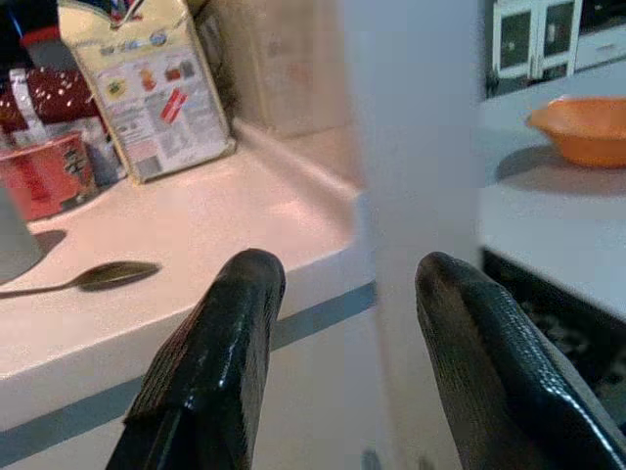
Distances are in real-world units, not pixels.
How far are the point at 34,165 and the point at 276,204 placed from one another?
0.998ft

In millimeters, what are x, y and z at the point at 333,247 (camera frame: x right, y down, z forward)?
(11, 10, 279)

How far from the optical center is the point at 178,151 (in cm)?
52.6

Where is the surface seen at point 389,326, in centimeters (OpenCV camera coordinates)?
(5.9, 7.6, 32.5)

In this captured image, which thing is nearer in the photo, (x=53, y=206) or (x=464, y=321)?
(x=464, y=321)

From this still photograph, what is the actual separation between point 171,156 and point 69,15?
196 millimetres

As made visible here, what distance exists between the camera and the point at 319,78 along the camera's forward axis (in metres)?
0.260

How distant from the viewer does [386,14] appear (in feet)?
0.741

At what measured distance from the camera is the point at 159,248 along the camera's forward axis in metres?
0.339

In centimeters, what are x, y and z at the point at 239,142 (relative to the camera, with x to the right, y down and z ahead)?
(-11.6, -13.5, 58.9)

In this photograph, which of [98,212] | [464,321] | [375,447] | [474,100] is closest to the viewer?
[464,321]

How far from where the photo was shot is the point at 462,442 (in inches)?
3.08

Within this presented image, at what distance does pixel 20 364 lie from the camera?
232 millimetres

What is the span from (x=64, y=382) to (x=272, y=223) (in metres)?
0.180

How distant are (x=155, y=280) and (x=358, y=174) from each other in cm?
16.5

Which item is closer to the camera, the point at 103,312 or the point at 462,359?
the point at 462,359

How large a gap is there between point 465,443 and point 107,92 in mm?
531

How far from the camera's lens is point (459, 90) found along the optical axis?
10.22 inches

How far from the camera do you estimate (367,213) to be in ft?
0.896

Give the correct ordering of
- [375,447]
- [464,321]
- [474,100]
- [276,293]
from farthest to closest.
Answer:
[375,447], [474,100], [276,293], [464,321]

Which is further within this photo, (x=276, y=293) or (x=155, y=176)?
(x=155, y=176)

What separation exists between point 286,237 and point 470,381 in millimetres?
245

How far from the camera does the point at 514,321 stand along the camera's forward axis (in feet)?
0.219
